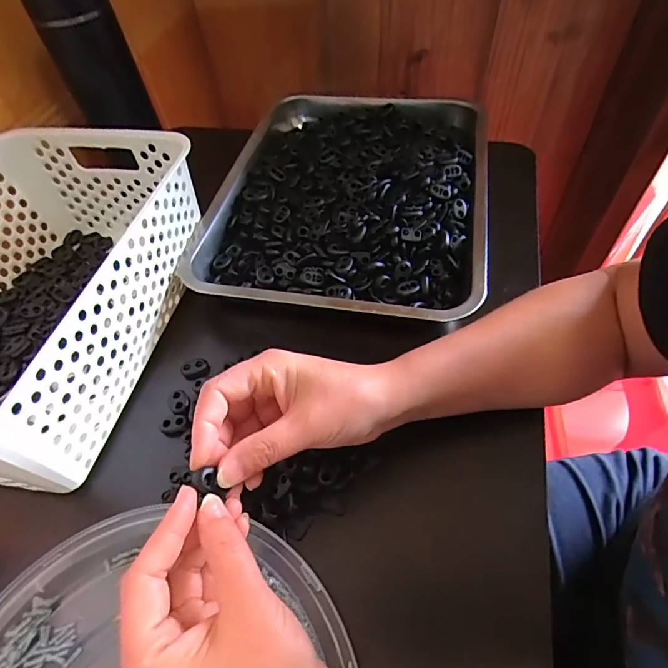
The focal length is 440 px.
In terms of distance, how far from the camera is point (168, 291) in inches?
15.76

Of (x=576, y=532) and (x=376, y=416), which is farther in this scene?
(x=576, y=532)

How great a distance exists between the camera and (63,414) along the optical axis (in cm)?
28.7

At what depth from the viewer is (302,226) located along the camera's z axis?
0.440 m

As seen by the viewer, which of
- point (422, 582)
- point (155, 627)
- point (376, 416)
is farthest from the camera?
point (422, 582)

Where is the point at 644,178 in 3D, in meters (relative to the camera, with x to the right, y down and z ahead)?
(0.555, -0.277, 0.782)

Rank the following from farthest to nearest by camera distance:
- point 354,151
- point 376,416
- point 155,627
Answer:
point 354,151
point 376,416
point 155,627

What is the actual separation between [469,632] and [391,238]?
0.480 meters

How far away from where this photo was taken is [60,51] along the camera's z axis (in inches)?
17.69

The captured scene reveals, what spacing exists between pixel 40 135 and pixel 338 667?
20.92 inches

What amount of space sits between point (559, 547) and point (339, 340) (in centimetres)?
26.8

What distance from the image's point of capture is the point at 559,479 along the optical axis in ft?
1.408

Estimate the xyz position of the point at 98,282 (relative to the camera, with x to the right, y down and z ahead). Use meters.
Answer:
(-0.163, -0.036, 0.303)

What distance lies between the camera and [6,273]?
45.9cm

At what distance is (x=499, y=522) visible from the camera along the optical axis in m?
0.565

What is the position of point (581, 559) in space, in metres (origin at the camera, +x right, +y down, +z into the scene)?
(0.218, 0.199, 0.387)

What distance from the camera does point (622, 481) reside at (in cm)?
42.6

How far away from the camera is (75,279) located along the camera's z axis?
46.2cm

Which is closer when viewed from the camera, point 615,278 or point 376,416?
point 376,416

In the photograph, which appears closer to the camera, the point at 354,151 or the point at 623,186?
the point at 354,151

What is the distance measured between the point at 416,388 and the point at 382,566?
1.312ft

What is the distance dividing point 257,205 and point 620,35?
0.811m

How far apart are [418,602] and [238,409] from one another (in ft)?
1.431
